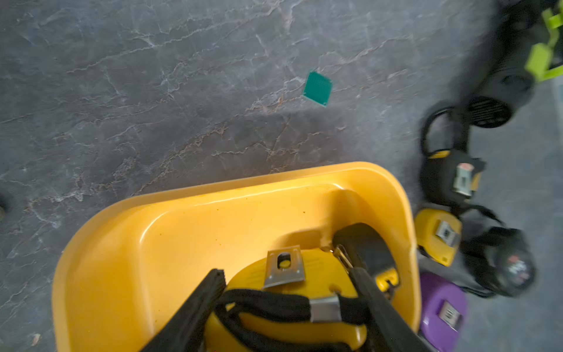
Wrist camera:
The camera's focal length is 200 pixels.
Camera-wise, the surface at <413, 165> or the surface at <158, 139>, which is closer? The surface at <158, 139> is nearer the lens.
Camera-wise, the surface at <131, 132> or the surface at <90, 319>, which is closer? The surface at <90, 319> is nearer the lens.
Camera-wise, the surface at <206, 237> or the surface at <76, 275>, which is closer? The surface at <76, 275> is nearer the lens.
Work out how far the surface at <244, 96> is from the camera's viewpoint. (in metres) About 0.197 meters from the camera.
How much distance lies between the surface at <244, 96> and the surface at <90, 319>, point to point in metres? About 0.191 meters, straight-line.
